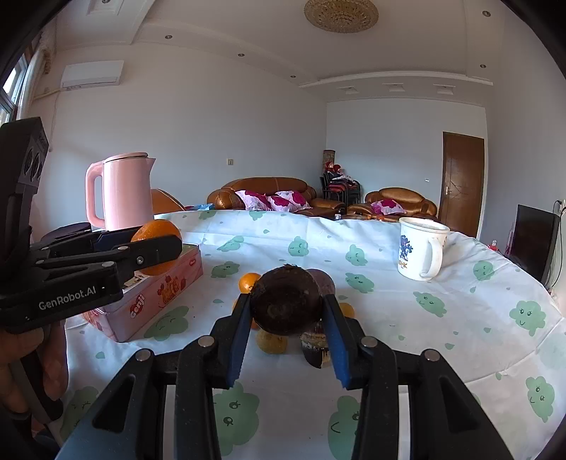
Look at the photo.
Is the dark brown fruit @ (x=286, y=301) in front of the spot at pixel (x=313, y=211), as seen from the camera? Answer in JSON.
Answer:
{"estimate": true}
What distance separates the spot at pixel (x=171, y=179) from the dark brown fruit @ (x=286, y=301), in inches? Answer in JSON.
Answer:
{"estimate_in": 108.4}
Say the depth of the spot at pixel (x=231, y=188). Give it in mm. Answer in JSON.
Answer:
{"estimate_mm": 2790}
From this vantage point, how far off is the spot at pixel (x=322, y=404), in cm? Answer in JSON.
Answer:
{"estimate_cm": 13.0}
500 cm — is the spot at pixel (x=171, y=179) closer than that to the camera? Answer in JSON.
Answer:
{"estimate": true}
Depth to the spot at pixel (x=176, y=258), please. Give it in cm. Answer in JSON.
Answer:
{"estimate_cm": 14.4}
